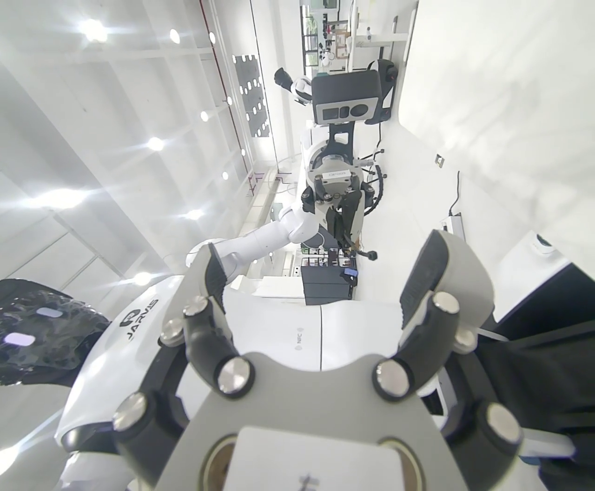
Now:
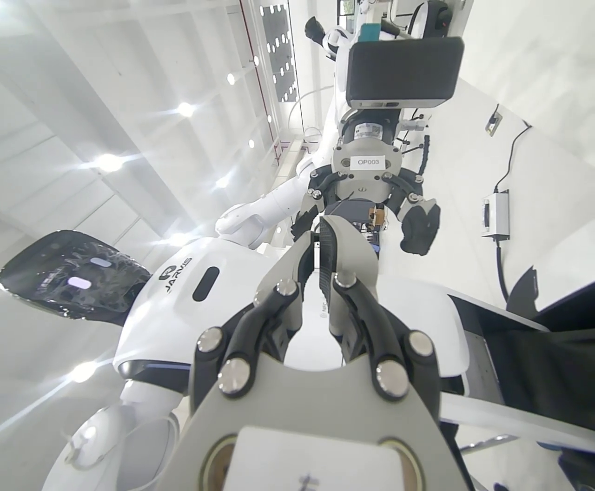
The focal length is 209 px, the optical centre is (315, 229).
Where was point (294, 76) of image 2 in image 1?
[266, 115]
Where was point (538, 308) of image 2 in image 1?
[496, 320]
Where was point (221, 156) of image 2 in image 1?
[192, 189]
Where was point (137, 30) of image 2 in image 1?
[107, 71]
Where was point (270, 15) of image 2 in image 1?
[242, 63]
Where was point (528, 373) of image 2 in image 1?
[497, 384]
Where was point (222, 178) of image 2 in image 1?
[194, 210]
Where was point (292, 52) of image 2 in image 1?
[264, 94]
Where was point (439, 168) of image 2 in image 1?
[403, 195]
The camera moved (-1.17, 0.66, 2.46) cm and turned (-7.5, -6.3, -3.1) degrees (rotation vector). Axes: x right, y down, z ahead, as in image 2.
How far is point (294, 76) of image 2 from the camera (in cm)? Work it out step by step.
In image 1: (266, 115)
Lens distortion: small
With the camera's turn undone = (266, 115) rotated by (7.5, 6.3, 3.1) degrees = (294, 77)
Parallax in y = 77 − 76 = 1 px, too small to triangulate
Estimated depth ≈ 655.6 cm
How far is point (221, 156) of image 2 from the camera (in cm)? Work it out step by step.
In image 1: (192, 189)
Lens distortion: small
With the camera's turn undone = (192, 189) rotated by (7.5, 6.3, 3.1) degrees = (220, 157)
Parallax in x = 220 − 221 = -1 px, too small to triangulate
Estimated depth ≈ 550.6 cm
